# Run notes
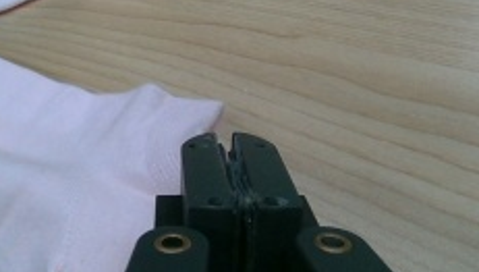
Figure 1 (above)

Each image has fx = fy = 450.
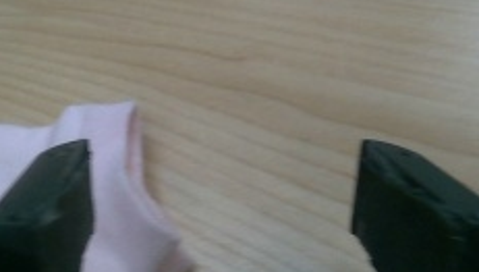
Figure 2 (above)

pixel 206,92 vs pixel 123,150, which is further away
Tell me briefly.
Of the pair pixel 206,92 and pixel 123,150, the one farther out is pixel 206,92.
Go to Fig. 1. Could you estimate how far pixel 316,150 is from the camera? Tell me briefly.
Along the camera's viewing axis, pixel 316,150 is 6.3 inches out.
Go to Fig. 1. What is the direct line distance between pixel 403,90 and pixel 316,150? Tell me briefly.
Taking depth into account, pixel 403,90 and pixel 316,150 are 1.5 inches apart.
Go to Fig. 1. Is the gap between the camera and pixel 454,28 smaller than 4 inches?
no
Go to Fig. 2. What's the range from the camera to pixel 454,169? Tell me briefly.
The range from the camera to pixel 454,169 is 5.6 inches.
